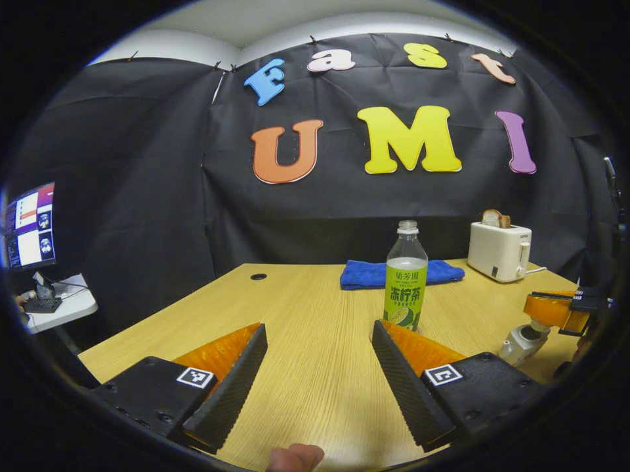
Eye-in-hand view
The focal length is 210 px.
Q1. Which object, the spot at x=210, y=261 or the spot at x=267, y=277, has more distance to the camera? Reply in plain English.
A1. Of the spot at x=210, y=261 and the spot at x=267, y=277, the one with the larger depth is the spot at x=210, y=261.

Q2. Please verify whether the lens is less than 1.1 metres from the spot at x=404, y=177.
A2. yes

Q3. What distance is the spot at x=294, y=87 from the camera at? No need to be exact. Reply in plain English.
A3. The picture puts the spot at x=294, y=87 at a depth of 0.57 metres.

Q4. how far away is the spot at x=294, y=235 from the camera in this shot
No need to be exact. Reply in plain English.
A4. The depth of the spot at x=294, y=235 is 0.60 metres.

